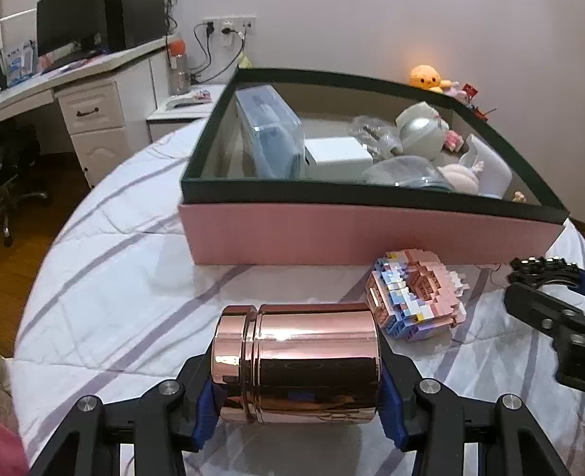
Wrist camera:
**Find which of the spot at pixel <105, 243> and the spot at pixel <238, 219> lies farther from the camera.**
the spot at pixel <105, 243>

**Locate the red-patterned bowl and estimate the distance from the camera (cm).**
no red-patterned bowl in this image

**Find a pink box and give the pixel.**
<349, 233>

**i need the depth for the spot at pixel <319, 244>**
16.0 centimetres

